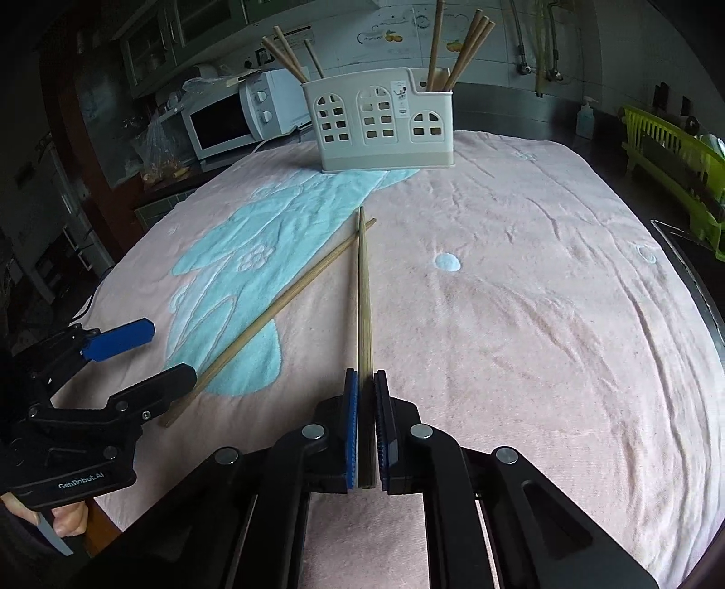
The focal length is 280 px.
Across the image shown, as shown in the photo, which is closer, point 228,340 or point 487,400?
point 487,400

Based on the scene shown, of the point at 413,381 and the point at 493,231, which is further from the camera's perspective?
the point at 493,231

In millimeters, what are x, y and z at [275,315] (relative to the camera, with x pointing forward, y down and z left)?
(193, 5, 61)

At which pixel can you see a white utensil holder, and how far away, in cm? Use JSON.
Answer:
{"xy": [381, 136], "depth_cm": 31.7}

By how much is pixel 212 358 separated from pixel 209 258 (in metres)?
0.14

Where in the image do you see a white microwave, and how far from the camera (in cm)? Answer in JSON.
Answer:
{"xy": [227, 120], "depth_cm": 73.2}

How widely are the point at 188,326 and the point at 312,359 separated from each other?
0.403 feet

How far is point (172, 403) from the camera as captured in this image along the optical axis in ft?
0.50

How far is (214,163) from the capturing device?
79.7 centimetres

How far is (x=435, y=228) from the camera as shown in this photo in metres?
0.23

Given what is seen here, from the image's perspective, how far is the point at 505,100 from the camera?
0.73 metres

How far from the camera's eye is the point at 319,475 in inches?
2.58

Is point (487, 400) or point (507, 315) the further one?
point (507, 315)

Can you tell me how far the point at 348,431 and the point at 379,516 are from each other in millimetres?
55

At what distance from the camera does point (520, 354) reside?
13.9 centimetres

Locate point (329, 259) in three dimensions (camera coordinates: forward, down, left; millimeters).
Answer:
(222, -39, 26)

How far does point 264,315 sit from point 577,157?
1.938 feet

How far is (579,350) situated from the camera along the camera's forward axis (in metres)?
0.13

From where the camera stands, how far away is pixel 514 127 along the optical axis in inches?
31.33

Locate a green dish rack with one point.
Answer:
[671, 154]
